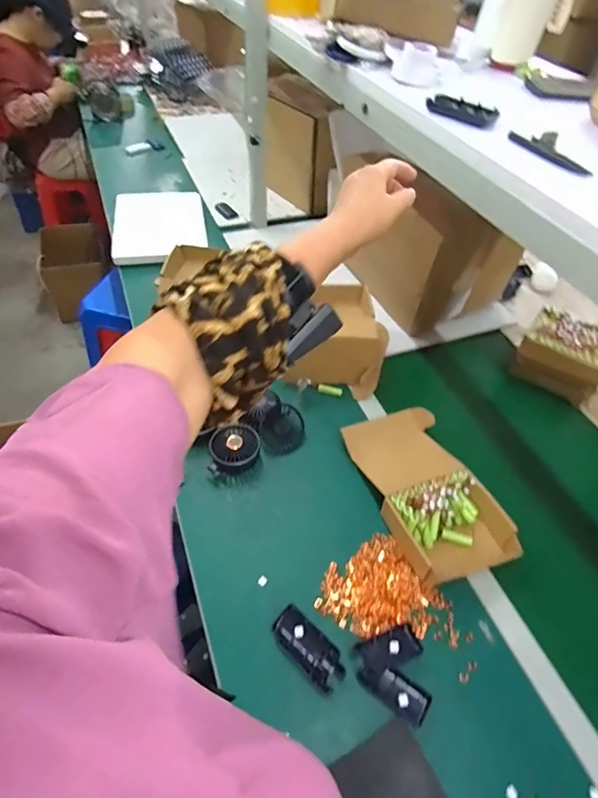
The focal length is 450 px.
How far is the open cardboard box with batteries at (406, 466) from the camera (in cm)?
76.8
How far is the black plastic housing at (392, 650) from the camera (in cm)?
62.0
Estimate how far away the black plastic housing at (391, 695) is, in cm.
59.5
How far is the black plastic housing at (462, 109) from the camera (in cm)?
59.0
